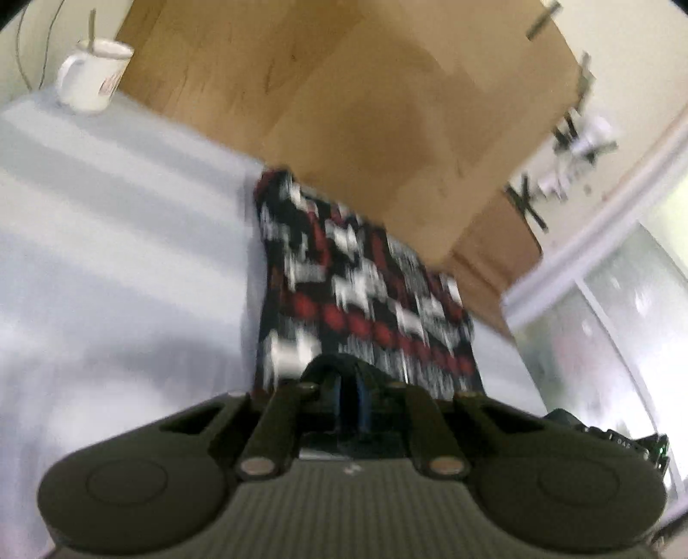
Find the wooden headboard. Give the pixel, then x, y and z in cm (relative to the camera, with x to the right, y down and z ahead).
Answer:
[344, 85], at (-1.1, -32.5, 42.1)

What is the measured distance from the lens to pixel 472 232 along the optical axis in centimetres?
70.8

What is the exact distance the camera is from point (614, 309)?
65.5 centimetres

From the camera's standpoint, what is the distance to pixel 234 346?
0.234 meters

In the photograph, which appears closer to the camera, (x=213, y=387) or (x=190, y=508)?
(x=190, y=508)

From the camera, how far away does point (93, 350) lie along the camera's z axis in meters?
0.150

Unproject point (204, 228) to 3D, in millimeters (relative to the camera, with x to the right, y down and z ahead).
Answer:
(-148, -66, 292)

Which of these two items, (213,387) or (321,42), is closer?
(213,387)

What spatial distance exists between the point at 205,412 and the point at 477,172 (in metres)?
0.668

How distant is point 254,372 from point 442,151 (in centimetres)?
52.2

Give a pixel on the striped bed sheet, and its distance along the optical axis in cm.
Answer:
(108,258), 19.4 cm

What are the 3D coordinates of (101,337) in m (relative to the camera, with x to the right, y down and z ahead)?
(-0.162, 0.028, 0.159)

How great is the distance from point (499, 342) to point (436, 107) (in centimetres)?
52.0

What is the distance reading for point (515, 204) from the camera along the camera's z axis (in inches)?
27.02

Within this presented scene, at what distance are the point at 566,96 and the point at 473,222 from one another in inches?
15.02

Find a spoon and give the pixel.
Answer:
[92, 29]

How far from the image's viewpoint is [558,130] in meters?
0.557

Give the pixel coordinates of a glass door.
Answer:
[623, 322]

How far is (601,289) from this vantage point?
0.693 metres

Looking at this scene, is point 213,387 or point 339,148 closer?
point 213,387

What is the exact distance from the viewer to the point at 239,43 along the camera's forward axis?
328mm
